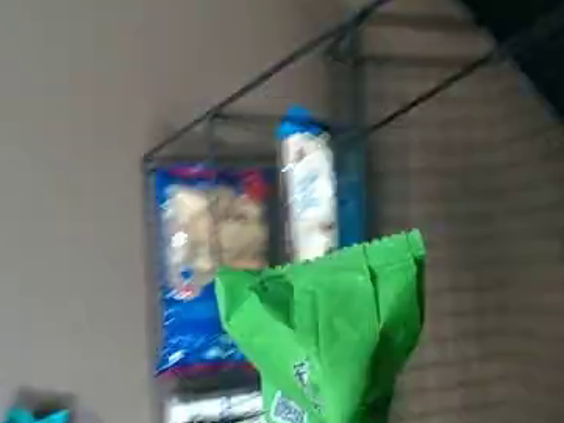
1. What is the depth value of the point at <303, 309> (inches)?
From the lens, the point at <303, 309> is about 6.1 inches away.
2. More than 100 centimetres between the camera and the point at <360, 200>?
no
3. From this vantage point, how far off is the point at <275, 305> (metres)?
Measured from the camera, the point at <275, 305> is 0.158 metres away.
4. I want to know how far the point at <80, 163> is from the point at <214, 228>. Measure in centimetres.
The distance from the point at <80, 163> to the point at <214, 228> is 14.6 centimetres.
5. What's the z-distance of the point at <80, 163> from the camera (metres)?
The point at <80, 163> lies at roughly 0.622 metres from the camera.
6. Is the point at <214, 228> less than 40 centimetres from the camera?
no
